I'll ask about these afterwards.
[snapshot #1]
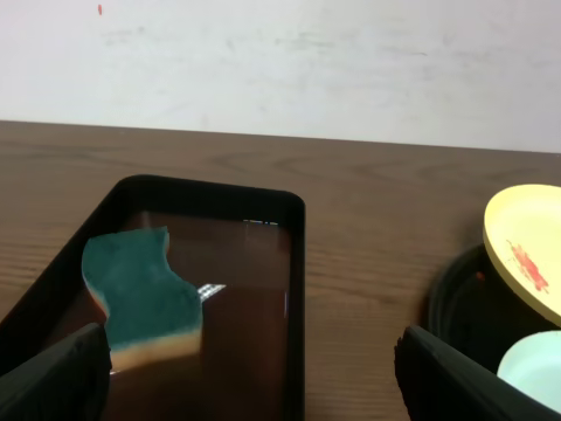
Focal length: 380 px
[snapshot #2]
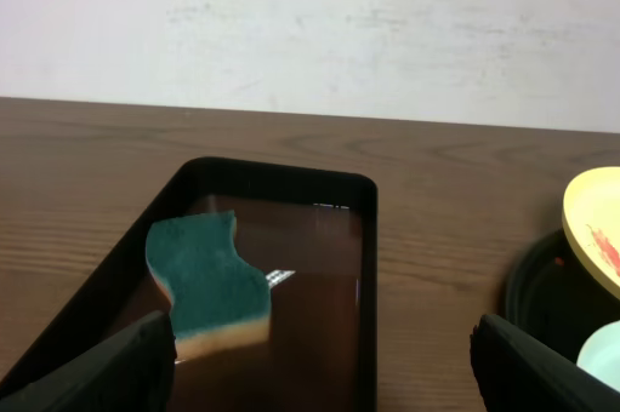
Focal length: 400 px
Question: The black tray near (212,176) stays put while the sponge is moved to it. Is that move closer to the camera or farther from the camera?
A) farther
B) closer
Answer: A)

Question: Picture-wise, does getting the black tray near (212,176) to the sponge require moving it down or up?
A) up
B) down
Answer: B)

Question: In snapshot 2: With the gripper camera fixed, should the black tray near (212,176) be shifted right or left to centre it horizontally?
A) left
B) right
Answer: B)

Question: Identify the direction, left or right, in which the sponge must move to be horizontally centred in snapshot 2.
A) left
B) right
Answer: B)

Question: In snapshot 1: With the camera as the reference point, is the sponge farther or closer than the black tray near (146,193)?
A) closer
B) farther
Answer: A)

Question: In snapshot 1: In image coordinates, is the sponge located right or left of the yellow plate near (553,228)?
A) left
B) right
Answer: A)

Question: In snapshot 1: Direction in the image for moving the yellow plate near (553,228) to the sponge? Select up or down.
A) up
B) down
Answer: B)

